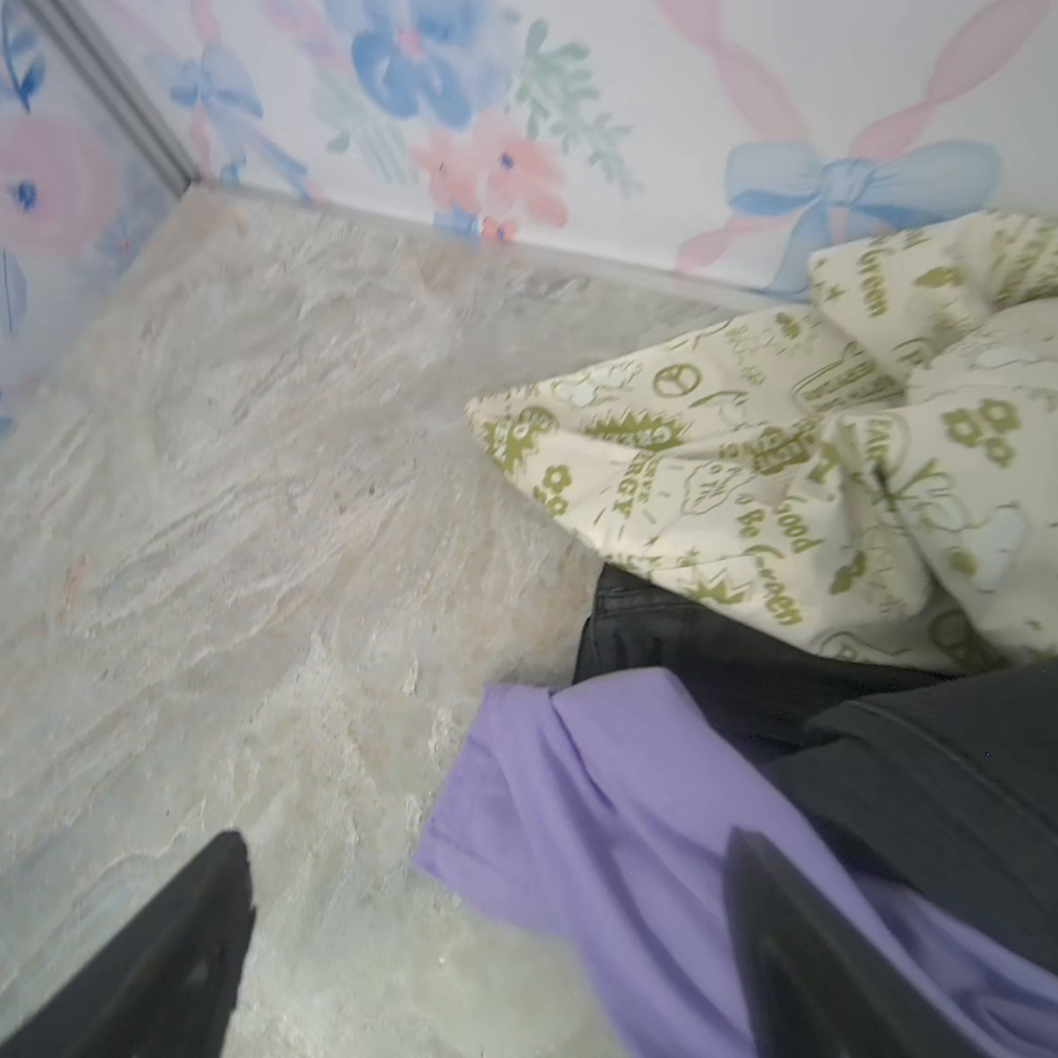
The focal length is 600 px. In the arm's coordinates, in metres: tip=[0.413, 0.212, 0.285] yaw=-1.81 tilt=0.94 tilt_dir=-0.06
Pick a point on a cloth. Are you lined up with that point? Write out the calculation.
Cloth: at (605, 821)
Where the gripper would land if it went straight down: (588, 846)
Offset right in the image ≈ 0.009 m
Offset up in the image ≈ 0.009 m
Image right, in the arm's axes = (cos(yaw), sin(yaw)) = (cos(-1.81), sin(-1.81)) = (-0.237, -0.972)
Image up, in the arm's axes = (-sin(yaw), cos(yaw)) = (0.972, -0.237)
Move = offset right · image right + offset up · image up = 0.009 · (-0.237, -0.972) + 0.009 · (0.972, -0.237) = (0.007, -0.011) m
Goal = tip + move = (0.413, 0.212) + (0.007, -0.011) = (0.420, 0.201) m
Length of the move = √(0.007² + (-0.011)²) = 0.013 m
Lined up (within 0.02 m)? 0.013 < 0.02, so yes
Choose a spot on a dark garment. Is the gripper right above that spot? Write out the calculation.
Dark garment: at (1021, 802)
Where the gripper would land if it went straight down: (588, 846)
Offset right in the image ≈ 0.139 m
Offset up in the image ≈ 0.011 m
Image right, in the arm's axes = (cos(yaw), sin(yaw)) = (cos(-1.81), sin(-1.81)) = (-0.237, -0.972)
Image up, in the arm's axes = (-sin(yaw), cos(yaw)) = (0.972, -0.237)
Move = offset right · image right + offset up · image up = 0.139 · (-0.237, -0.972) + 0.011 · (0.972, -0.237) = (-0.022, -0.138) m
Goal = tip + move = (0.413, 0.212) + (-0.022, -0.138) = (0.391, 0.074) m
Length of the move = √((-0.022)² + (-0.138)²) = 0.140 m
Lined up (within 0.02 m)? 0.140 ≥ 0.02, so no
